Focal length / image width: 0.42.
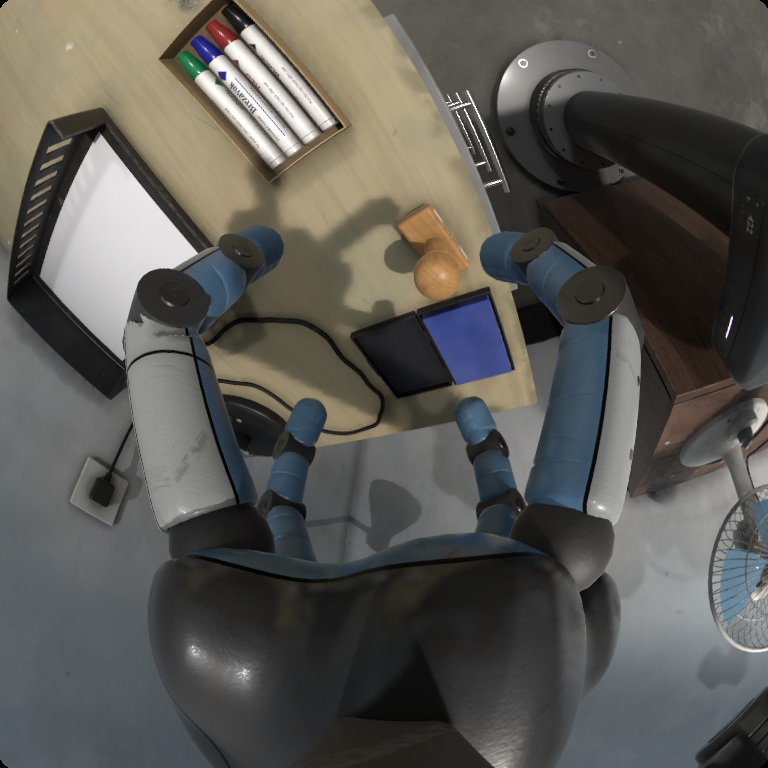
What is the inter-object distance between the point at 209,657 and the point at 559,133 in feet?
3.170

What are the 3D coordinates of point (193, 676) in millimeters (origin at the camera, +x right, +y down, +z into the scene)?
(-23, 36, 23)

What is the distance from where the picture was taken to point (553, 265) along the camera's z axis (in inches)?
2.81

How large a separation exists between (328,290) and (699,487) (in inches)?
35.54

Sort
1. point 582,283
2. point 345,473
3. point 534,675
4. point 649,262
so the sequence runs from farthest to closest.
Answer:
point 345,473
point 649,262
point 582,283
point 534,675

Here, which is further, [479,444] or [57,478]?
[57,478]

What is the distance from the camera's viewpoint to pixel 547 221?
2.607ft

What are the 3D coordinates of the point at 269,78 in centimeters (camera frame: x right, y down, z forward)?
(-7.7, -20.5, 13.9)

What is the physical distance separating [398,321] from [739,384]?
0.421 m

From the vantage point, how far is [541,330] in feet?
3.421

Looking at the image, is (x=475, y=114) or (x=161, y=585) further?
(x=475, y=114)

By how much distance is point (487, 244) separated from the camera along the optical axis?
10.1 centimetres

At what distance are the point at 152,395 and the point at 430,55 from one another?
101.4 cm

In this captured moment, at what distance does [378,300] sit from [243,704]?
300 mm

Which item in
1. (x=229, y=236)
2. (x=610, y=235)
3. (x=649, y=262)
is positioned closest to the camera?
(x=229, y=236)

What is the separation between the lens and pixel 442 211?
22.5 centimetres

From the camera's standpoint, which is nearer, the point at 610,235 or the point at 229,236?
the point at 229,236

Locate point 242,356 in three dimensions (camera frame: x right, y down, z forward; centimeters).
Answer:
(-17.7, -3.4, 37.9)

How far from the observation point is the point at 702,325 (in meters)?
0.327

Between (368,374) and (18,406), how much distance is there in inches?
21.30

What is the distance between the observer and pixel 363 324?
1.061 feet

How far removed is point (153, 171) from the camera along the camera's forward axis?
7.67 inches

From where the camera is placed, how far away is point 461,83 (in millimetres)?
591
